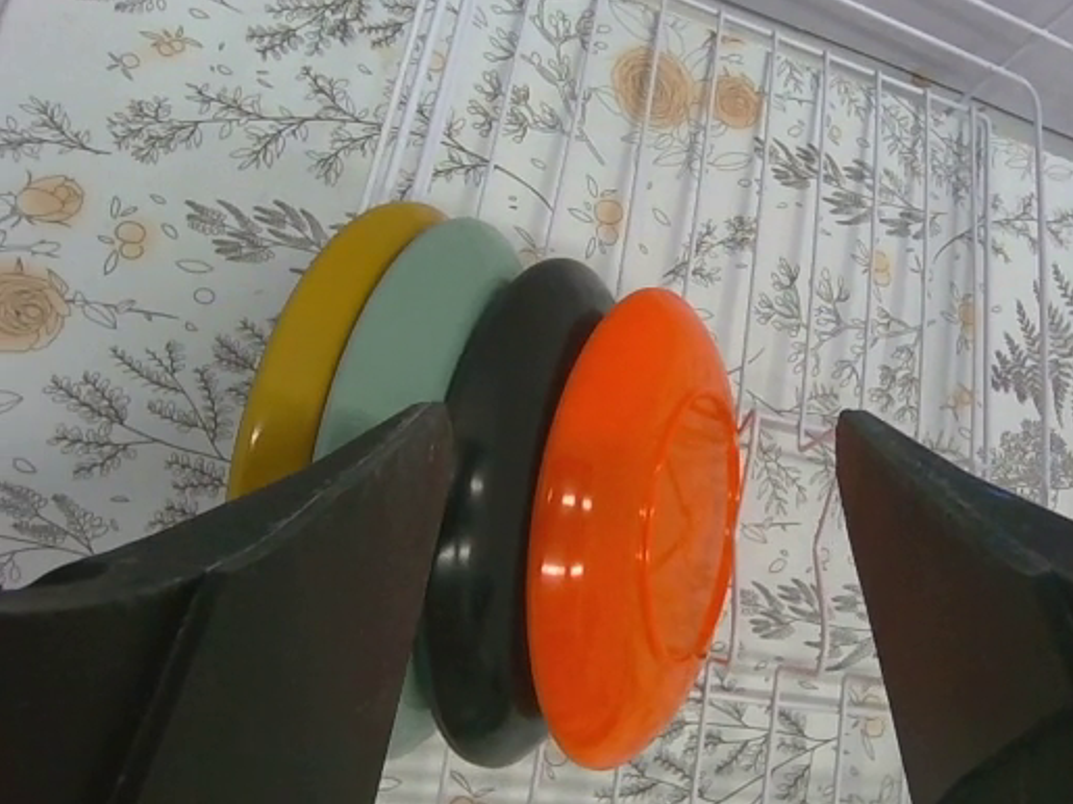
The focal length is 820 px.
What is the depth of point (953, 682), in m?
0.094
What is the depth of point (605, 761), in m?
0.222
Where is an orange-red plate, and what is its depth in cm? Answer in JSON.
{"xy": [630, 569], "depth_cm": 20.4}
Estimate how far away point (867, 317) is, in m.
0.385
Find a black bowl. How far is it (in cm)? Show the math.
Pixel: (528, 340)
Endpoints: (467, 759), (542, 263)
Apparent span = sqrt((542 - 467)^2 + (759 - 263)^2) = 502 px
Physical span ≈ 13.0 cm
Distance from the camera = focal length * physical span / apparent span = 820 * 13.0 / 502 = 21.2 cm
